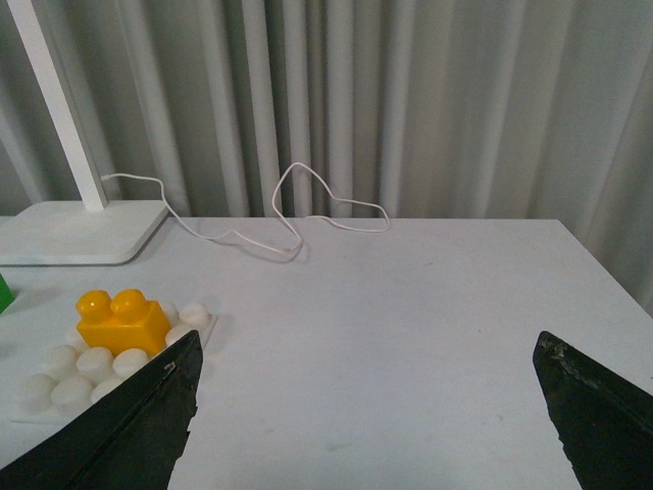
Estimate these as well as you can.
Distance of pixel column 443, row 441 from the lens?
296 millimetres
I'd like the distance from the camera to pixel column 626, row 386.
77 millimetres
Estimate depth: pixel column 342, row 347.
380 millimetres
